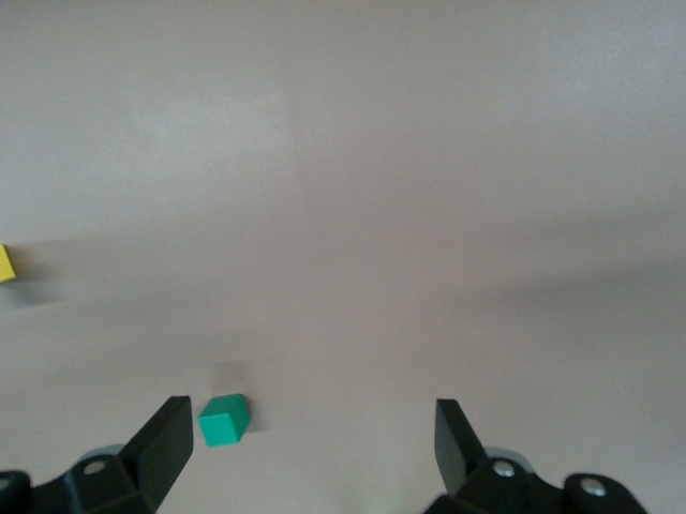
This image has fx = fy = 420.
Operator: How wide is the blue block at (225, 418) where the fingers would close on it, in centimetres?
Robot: ~6.8 cm
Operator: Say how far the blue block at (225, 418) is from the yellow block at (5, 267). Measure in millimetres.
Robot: ~379 mm
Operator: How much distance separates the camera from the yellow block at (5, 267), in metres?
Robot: ~0.581 m
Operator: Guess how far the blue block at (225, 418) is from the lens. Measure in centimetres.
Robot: ~56.2 cm
